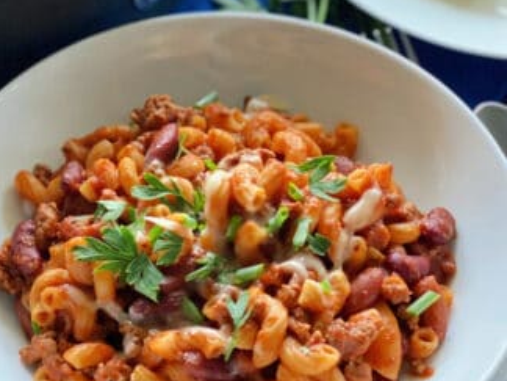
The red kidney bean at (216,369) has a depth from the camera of 47.9 centimeters.
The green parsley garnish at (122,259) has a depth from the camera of 49.2 centimeters.
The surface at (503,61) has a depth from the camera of 63.3 centimeters.
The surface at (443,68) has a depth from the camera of 63.2 centimeters.
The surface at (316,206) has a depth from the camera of 49.9 centimeters.
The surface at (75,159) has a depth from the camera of 55.1 centimeters.
